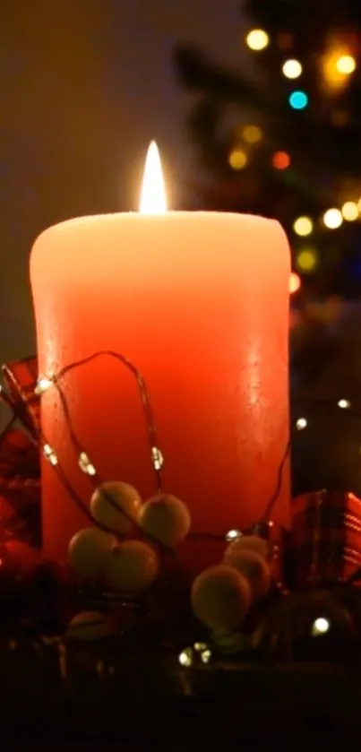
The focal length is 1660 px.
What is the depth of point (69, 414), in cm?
45.2
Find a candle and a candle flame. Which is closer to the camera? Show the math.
Candle: pixel (177, 352), depth ≈ 44.6 cm
Candle flame: pixel (153, 184), depth ≈ 49.4 cm
Depths: 44.6 < 49.4
Closer to the camera: candle
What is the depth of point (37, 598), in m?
0.404
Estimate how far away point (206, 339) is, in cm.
44.7
